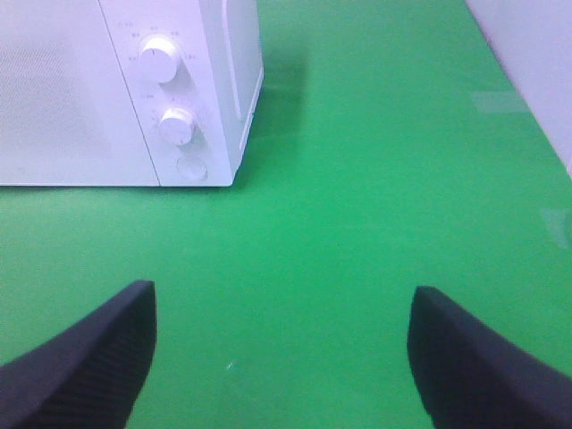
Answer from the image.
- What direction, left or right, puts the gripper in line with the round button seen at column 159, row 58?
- Left, as far as I can tell.
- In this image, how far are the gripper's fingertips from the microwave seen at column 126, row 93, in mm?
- 407 mm, roughly.
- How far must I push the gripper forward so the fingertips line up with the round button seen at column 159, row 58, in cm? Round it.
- I'd say 34 cm.
